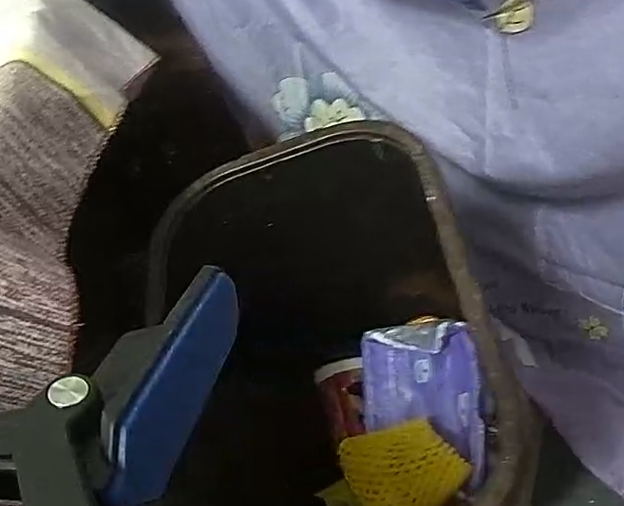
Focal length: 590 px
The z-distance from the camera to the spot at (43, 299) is 26.4 cm.
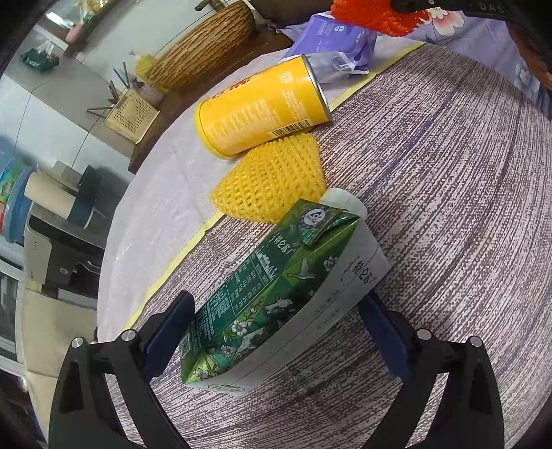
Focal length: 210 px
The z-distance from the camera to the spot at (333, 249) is 7.9 cm.
